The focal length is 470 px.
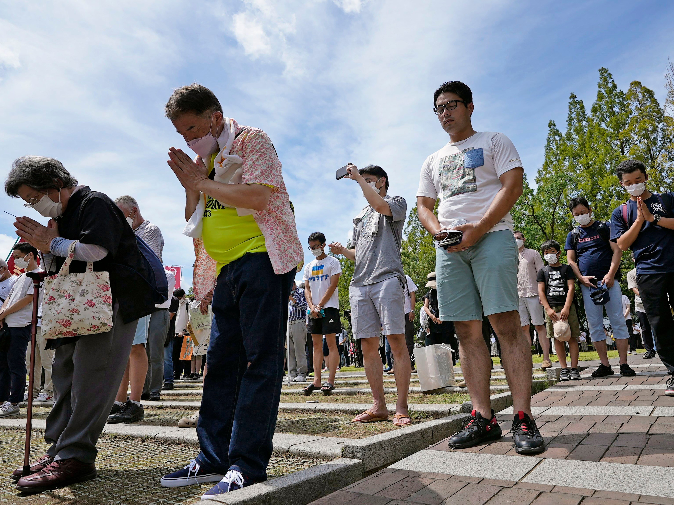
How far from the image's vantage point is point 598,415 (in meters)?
3.67

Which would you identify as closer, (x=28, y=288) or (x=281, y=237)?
(x=281, y=237)

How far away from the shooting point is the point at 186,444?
3549 millimetres

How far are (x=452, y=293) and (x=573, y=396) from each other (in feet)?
8.09

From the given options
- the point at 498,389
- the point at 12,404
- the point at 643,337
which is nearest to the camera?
the point at 498,389

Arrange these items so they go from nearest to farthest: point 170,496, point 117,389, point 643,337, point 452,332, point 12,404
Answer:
point 170,496, point 117,389, point 12,404, point 452,332, point 643,337

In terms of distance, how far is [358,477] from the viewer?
2.57 m

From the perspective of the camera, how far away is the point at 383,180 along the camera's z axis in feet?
15.1

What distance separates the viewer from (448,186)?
3.49m

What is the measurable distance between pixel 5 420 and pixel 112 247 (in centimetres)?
436

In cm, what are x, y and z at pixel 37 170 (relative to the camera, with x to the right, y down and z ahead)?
(-189, -52, 304)

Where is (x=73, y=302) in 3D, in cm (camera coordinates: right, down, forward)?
(-155, 30, 282)

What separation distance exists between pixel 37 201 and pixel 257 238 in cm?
158

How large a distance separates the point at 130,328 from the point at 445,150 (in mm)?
2605

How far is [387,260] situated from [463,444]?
176 cm

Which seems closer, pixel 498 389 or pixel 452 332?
pixel 498 389

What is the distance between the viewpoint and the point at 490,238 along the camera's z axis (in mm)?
3182

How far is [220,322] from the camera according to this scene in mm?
2617

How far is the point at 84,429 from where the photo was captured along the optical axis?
111 inches

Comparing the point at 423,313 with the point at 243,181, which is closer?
the point at 243,181

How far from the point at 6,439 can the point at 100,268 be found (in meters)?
2.75

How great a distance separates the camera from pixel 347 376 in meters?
10.9

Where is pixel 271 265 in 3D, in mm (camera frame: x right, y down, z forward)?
(-337, 68, 2468)
